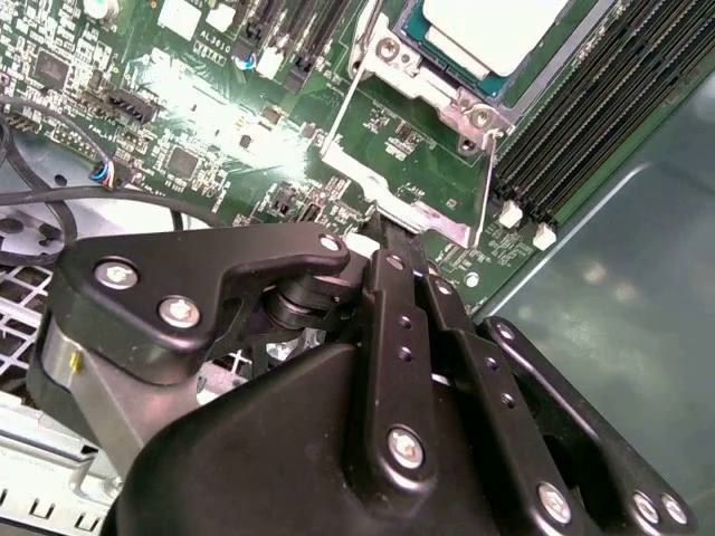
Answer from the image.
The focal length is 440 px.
Question: What distance is there between the surface at x=507, y=176 and the surface at x=615, y=310?
Answer: 7.3cm.

Question: Q: distance between the surface at x=513, y=63 and the surface at x=27, y=131?
Answer: 20.9cm.

Question: How far back from the lens is the surface at x=27, y=131?
Answer: 19.5cm.

